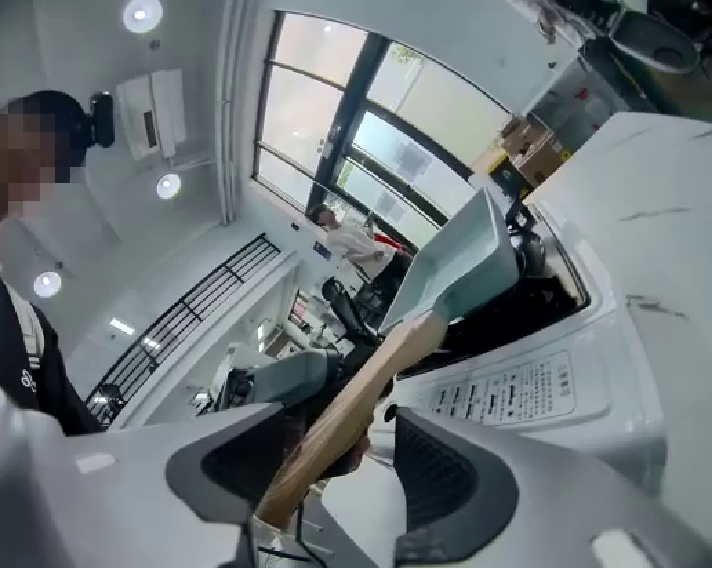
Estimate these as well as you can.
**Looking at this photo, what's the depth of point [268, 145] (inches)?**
150.7in or so.

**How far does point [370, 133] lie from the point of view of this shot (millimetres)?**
Somewhere near 2890mm.

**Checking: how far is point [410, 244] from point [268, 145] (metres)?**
Just about 3.597m.

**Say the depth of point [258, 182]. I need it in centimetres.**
I'd say 448.0cm.

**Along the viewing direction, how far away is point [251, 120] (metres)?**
Depth: 3.337m.

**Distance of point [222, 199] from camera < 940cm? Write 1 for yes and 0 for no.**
1

